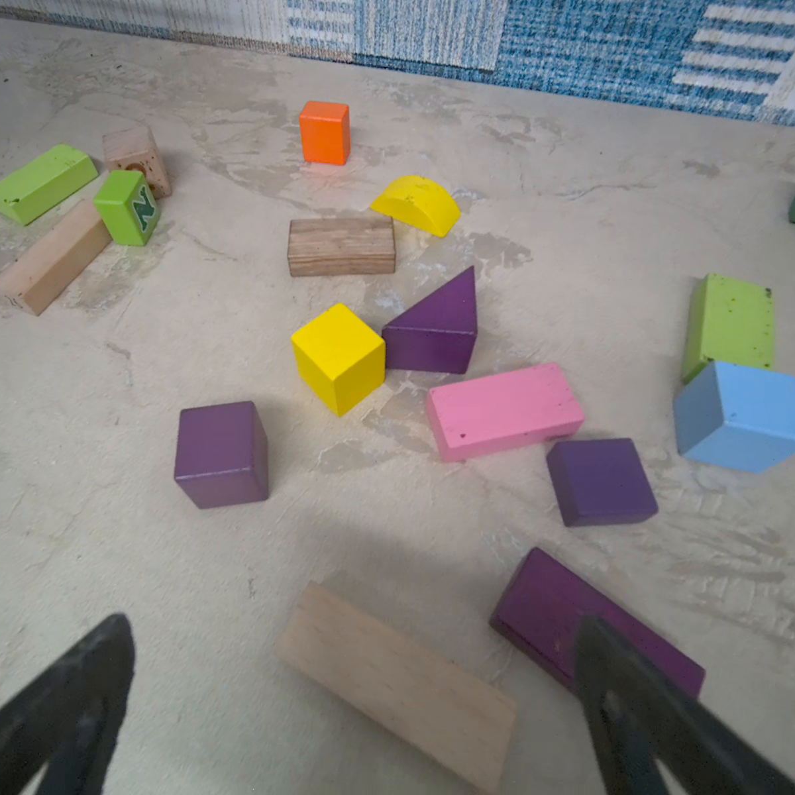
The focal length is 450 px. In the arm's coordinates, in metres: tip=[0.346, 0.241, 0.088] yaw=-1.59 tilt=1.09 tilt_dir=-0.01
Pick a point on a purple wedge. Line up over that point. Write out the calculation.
Purple wedge: pixel (434, 329)
Going straight down, the gripper lands at: (363, 680)
Offset right in the picture ≈ 0.033 m
Offset up in the picture ≈ 0.123 m
Picture right, in the arm's axes = (cos(yaw), sin(yaw)) = (cos(-1.59), sin(-1.59)) = (-0.019, -1.000)
Picture up, in the arm's axes = (-sin(yaw), cos(yaw)) = (1.000, -0.019)
Move = offset right × picture right + offset up × picture up = 0.033 × (-0.019, -1.000) + 0.123 × (1.000, -0.019) = (0.122, -0.035) m
Target = tip + move = (0.346, 0.241) + (0.122, -0.035) = (0.468, 0.206) m
Length of the move = √(0.122² + (-0.035)²) = 0.127 m
Already lined up (within 0.02 m)? 0.127 ≥ 0.02, so no
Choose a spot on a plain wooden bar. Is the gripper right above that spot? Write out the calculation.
Plain wooden bar: pixel (397, 680)
Going straight down, the gripper lands at: (363, 680)
Offset right in the picture ≈ 0.011 m
Offset up in the picture ≈ 0.000 m
Picture right, in the arm's axes = (cos(yaw), sin(yaw)) = (cos(-1.59), sin(-1.59)) = (-0.019, -1.000)
Picture up, in the arm's axes = (-sin(yaw), cos(yaw)) = (1.000, -0.019)
Move = offset right × picture right + offset up × picture up = 0.011 × (-0.019, -1.000) + 0.000 × (1.000, -0.019) = (0.000, -0.011) m
Target = tip + move = (0.346, 0.241) + (0.000, -0.011) = (0.346, 0.230) m
Length of the move = √(0.000² + (-0.011)²) = 0.011 m
Lined up (within 0.02 m)? 0.011 < 0.02, so yes
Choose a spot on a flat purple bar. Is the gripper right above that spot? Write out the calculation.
Flat purple bar: pixel (552, 605)
Going straight down, the gripper lands at: (363, 680)
Offset right in the picture ≈ 0.065 m
Offset up in the picture ≈ 0.020 m
Picture right, in the arm's axes = (cos(yaw), sin(yaw)) = (cos(-1.59), sin(-1.59)) = (-0.019, -1.000)
Picture up, in the arm's axes = (-sin(yaw), cos(yaw)) = (1.000, -0.019)
Move = offset right × picture right + offset up × picture up = 0.065 × (-0.019, -1.000) + 0.020 × (1.000, -0.019) = (0.019, -0.065) m
Target = tip + move = (0.346, 0.241) + (0.019, -0.065) = (0.365, 0.176) m
Length of the move = √(0.019² + (-0.065)²) = 0.068 m
Lined up (within 0.02 m)? 0.068 ≥ 0.02, so no
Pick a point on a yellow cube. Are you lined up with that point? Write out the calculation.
Yellow cube: pixel (336, 357)
Going straight down, the gripper lands at: (363, 680)
Offset right in the picture ≈ -0.010 m
Offset up in the picture ≈ 0.109 m
Picture right, in the arm's axes = (cos(yaw), sin(yaw)) = (cos(-1.59), sin(-1.59)) = (-0.019, -1.000)
Picture up, in the arm's axes = (-sin(yaw), cos(yaw)) = (1.000, -0.019)
Move = offset right × picture right + offset up × picture up = -0.010 × (-0.019, -1.000) + 0.109 × (1.000, -0.019) = (0.109, 0.008) m
Target = tip + move = (0.346, 0.241) + (0.109, 0.008) = (0.455, 0.249) m
Length of the move = √(0.109² + 0.008²) = 0.109 m
Lined up (within 0.02 m)? 0.109 ≥ 0.02, so no
